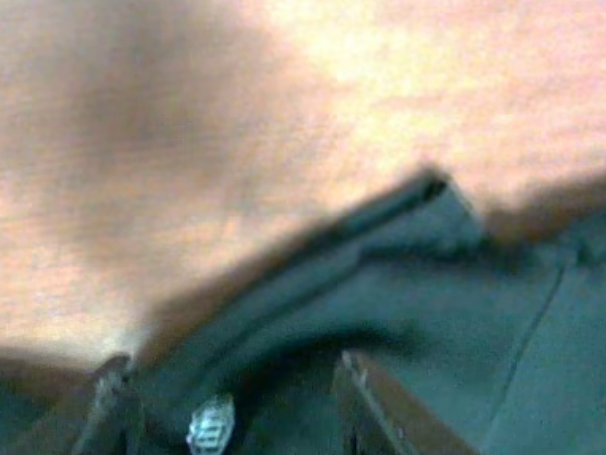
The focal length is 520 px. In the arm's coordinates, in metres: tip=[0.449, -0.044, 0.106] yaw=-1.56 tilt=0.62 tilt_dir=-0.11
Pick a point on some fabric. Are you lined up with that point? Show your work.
Fabric: at (559, 341)
Going straight down, the gripper lands at: (213, 327)
Error right in the image ≈ 0.143 m
Error up in the image ≈ -0.006 m
Image right, in the arm's axes = (cos(yaw), sin(yaw)) = (cos(-1.56), sin(-1.56)) = (0.011, -1.000)
Image up, in the arm's axes = (-sin(yaw), cos(yaw)) = (1.000, 0.011)
Move = error right × image right + error up × image up = 0.143 × (0.011, -1.000) + (-0.006) × (1.000, 0.011) = (-0.004, -0.143) m
New position = tip + move = (0.449, -0.044) + (-0.004, -0.143) = (0.445, -0.187) m
Distance to move = √((-0.004)² + (-0.143)²) = 0.143 m
Lined up (within 0.02 m)? 0.143 ≥ 0.02, so no
